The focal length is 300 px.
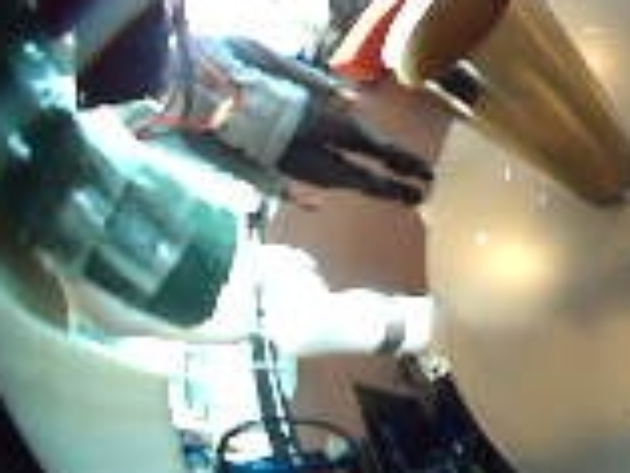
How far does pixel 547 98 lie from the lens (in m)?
0.124

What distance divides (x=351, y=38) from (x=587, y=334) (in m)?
3.243

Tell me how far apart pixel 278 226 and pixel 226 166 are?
320.5 cm

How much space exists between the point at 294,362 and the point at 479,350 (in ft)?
9.807

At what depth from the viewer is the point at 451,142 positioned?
50.7 cm

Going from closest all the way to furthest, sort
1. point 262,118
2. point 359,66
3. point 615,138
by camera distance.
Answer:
point 615,138 < point 262,118 < point 359,66

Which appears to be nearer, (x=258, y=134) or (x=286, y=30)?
(x=258, y=134)

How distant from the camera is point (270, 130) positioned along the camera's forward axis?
4.134ft

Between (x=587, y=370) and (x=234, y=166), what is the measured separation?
1346 mm

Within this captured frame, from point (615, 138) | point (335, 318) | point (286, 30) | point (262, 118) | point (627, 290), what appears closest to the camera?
point (615, 138)

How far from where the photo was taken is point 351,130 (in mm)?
1366

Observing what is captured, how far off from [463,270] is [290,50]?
5.436 meters

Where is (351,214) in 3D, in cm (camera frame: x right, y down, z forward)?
(29.4, -18.0, 262.3)

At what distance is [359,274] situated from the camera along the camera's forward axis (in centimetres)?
230.5

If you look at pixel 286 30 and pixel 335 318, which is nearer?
pixel 335 318

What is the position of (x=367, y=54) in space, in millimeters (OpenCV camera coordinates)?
(332, -1597, 2437)

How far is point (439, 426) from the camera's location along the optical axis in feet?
1.689

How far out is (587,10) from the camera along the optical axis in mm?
245

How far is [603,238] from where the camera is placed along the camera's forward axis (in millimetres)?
227

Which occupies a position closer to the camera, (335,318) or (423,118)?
(335,318)

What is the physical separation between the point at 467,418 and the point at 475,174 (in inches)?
16.77

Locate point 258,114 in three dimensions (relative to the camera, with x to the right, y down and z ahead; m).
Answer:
(-0.247, -0.451, 1.212)

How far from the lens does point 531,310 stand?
31.0 cm
